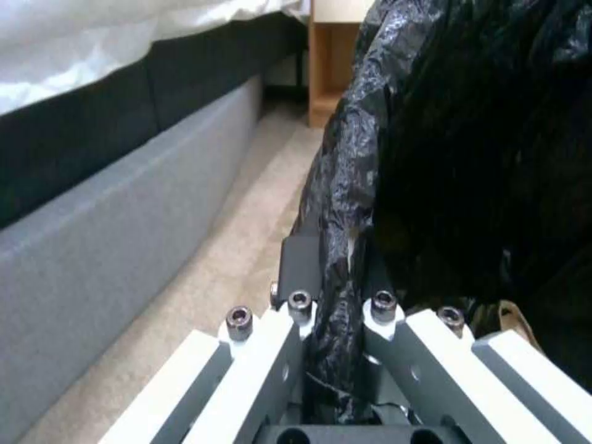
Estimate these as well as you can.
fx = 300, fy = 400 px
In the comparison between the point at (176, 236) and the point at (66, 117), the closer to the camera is the point at (66, 117).
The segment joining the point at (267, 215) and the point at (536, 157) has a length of 22.3 in.
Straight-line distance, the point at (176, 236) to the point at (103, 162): 6.3 in.
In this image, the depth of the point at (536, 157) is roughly 7.0 in.
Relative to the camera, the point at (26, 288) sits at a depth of 12.6 in.
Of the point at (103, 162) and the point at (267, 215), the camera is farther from the point at (267, 215).
